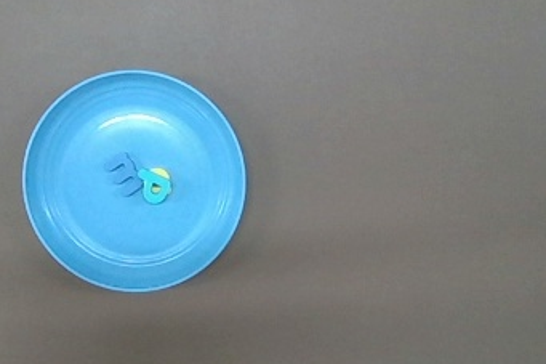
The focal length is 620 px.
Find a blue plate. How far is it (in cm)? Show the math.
Position in the image: (133, 170)
Endpoints: (23, 181), (245, 181)
Apparent size = 245 - 23 = 222 px
Real size ≈ 19.6 cm
Distance from the camera = focal length * real size / apparent size = 620 * 19.6 / 222 = 54.7 cm
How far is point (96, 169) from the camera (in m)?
0.563
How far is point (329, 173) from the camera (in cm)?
57.7
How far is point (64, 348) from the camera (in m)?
0.587
